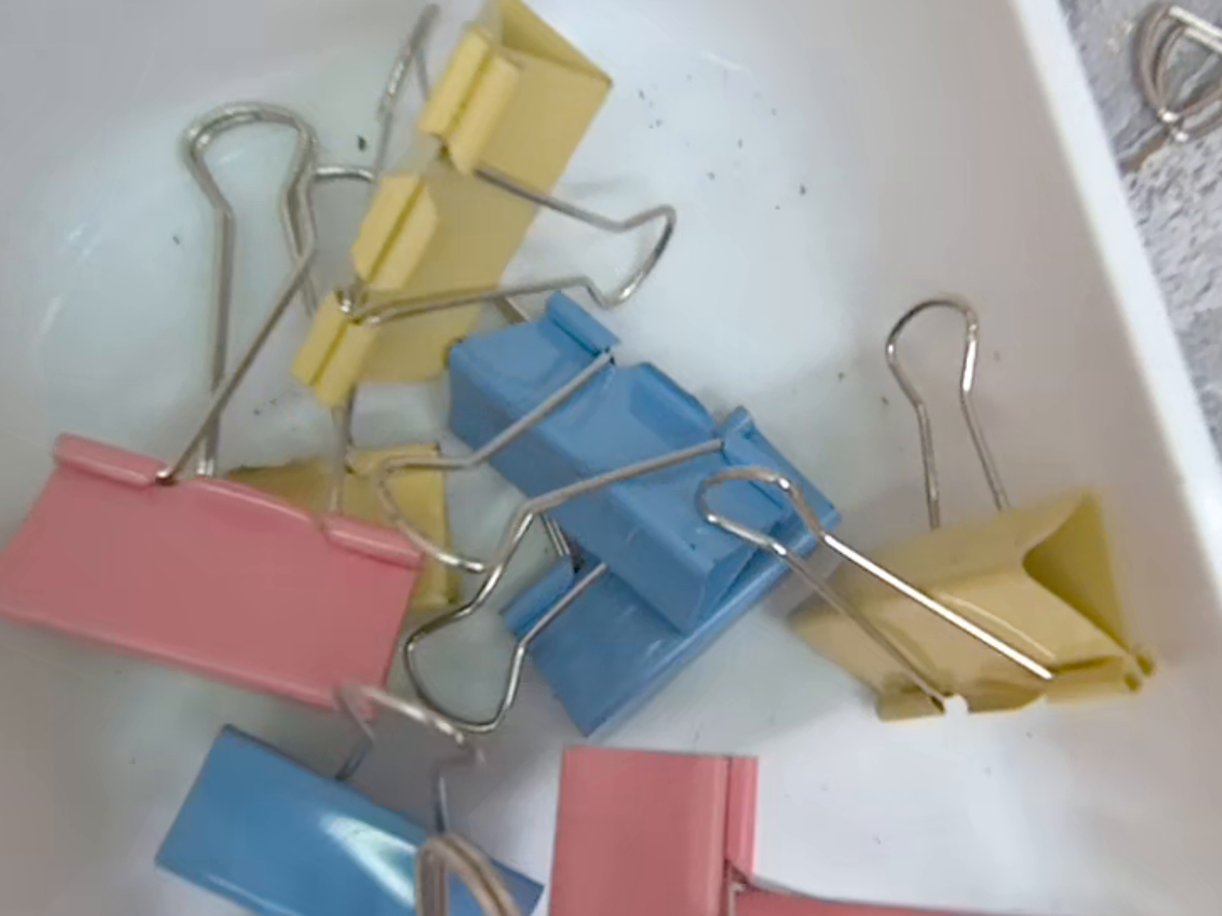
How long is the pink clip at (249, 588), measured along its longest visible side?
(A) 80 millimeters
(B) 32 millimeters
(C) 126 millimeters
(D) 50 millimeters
(D) 50 millimeters
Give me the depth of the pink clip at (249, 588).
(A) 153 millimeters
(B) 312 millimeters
(A) 153 millimeters
